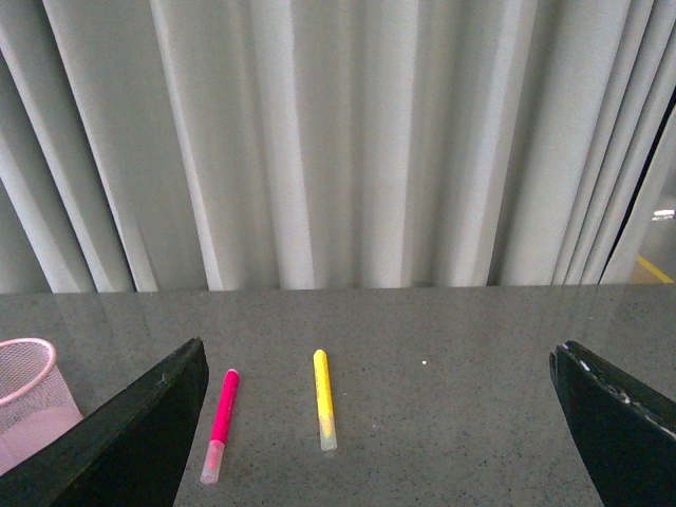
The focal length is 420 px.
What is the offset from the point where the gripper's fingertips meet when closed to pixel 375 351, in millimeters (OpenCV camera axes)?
(39, 96, 437)

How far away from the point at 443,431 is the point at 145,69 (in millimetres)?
560

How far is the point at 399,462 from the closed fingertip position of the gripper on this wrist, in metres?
0.344

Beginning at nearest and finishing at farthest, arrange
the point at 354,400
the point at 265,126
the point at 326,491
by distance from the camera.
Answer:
the point at 326,491
the point at 354,400
the point at 265,126

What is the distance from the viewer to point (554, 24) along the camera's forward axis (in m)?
0.501

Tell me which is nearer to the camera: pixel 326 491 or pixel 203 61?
pixel 326 491

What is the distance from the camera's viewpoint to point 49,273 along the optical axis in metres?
0.656

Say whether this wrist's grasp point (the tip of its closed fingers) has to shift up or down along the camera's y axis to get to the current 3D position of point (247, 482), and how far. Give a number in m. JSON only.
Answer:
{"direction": "down", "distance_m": 0.181}

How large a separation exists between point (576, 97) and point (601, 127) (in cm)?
5.4

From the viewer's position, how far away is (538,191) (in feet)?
1.925

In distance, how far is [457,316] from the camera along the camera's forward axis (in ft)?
1.972

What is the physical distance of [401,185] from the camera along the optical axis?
1.933ft

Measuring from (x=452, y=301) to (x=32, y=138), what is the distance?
62.7cm

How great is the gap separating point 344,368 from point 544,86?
1.430ft

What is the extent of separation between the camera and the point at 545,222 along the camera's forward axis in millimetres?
604

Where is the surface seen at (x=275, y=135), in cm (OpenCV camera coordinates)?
(-8.6, -16.7, 57.1)

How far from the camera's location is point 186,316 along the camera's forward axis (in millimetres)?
618

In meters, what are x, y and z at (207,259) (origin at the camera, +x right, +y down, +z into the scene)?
(-0.201, 0.001, 0.645)

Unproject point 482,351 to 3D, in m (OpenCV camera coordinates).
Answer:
(0.182, 0.117, 0.532)

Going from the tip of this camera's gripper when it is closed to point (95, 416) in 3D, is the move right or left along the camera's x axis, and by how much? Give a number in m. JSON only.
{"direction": "left", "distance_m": 0.050}

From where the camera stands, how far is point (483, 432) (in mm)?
422

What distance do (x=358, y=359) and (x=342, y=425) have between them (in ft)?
0.339

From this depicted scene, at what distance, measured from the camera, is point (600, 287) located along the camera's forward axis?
65.0 centimetres

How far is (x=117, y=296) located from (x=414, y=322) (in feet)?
1.529

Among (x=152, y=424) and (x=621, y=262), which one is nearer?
(x=152, y=424)

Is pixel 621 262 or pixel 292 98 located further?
pixel 621 262

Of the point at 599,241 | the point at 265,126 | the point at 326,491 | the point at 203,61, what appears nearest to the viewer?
the point at 326,491
